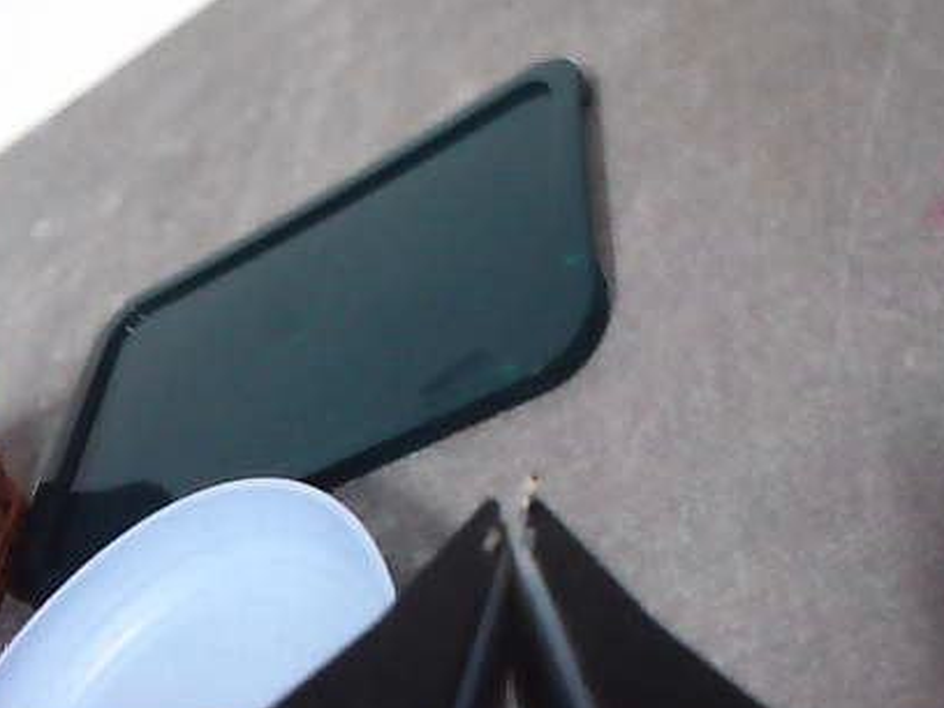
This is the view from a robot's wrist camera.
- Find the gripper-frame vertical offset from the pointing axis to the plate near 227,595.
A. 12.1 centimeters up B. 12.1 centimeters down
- B. 12.1 centimeters down
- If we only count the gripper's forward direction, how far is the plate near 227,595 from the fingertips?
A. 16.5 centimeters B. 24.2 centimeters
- A. 16.5 centimeters
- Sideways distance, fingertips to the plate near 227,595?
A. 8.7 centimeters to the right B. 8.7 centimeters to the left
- B. 8.7 centimeters to the left
